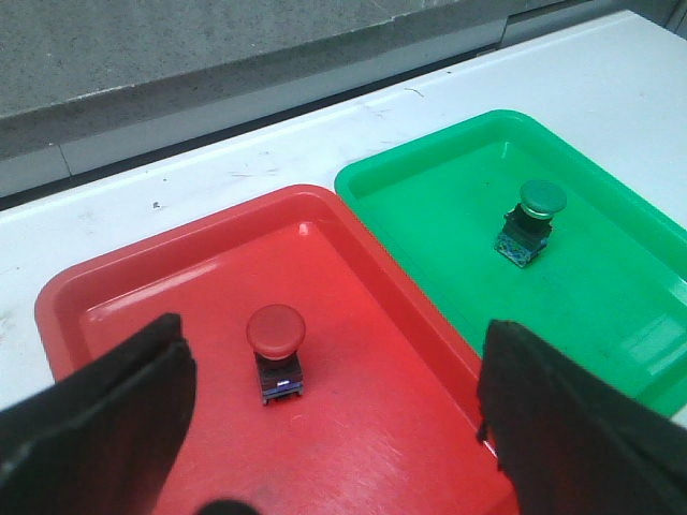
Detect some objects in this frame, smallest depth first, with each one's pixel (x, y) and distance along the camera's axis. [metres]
1. red push button: [274, 332], 0.331 m
2. red tray: [385, 421], 0.372 m
3. green push button: [541, 200], 0.430 m
4. green tray: [609, 288], 0.470 m

